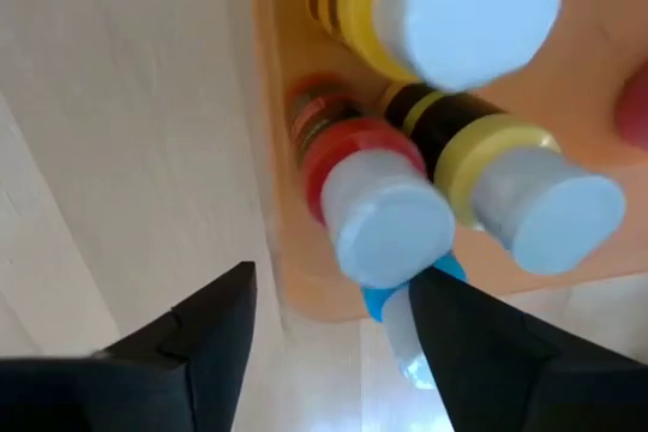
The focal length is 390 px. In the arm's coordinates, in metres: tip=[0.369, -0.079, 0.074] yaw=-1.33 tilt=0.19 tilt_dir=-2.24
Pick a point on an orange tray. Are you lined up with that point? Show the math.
Orange tray: at (610, 31)
Going straight down, the gripper lands at: (302, 163)
Offset right in the picture ~ 0.135 m
Offset up in the picture ~ 0.056 m
Picture right, in the arm's axes = (cos(yaw), sin(yaw)) = (cos(-1.33), sin(-1.33)) = (0.238, -0.971)
Picture up, in the arm's axes = (-sin(yaw), cos(yaw)) = (0.971, 0.238)
Move = offset right * picture right + offset up * picture up = 0.135 * (0.238, -0.971) + 0.056 * (0.971, 0.238) = (0.087, -0.118) m
New position = tip + move = (0.369, -0.079) + (0.087, -0.118) = (0.456, -0.197) m
Distance to move = sqrt(0.087**2 + (-0.118)**2) = 0.147 m
Lined up (within 0.02 m)? 0.147 >= 0.02, so no
